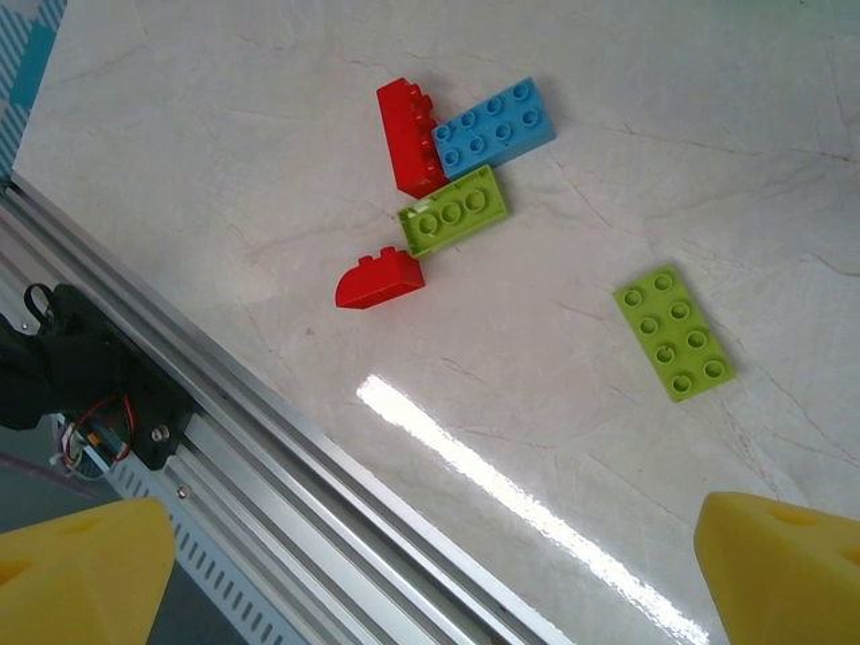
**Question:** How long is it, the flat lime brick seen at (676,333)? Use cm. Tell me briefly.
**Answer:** End to end, the flat lime brick seen at (676,333) spans about 6.4 centimetres.

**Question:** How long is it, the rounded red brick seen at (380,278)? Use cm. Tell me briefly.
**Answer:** End to end, the rounded red brick seen at (380,278) spans about 5.5 centimetres.

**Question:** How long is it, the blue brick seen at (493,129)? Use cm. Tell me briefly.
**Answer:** End to end, the blue brick seen at (493,129) spans about 6.3 centimetres.

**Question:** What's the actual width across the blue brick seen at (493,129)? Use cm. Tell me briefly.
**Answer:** The physical width of the blue brick seen at (493,129) comes out to 3.5 centimetres.

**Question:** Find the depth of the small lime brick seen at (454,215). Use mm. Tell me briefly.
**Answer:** The small lime brick seen at (454,215) sits 315 millimetres from the camera.

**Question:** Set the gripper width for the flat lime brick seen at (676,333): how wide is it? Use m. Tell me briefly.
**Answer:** To grasp the flat lime brick seen at (676,333), the gripper must open about 0.032 metres.

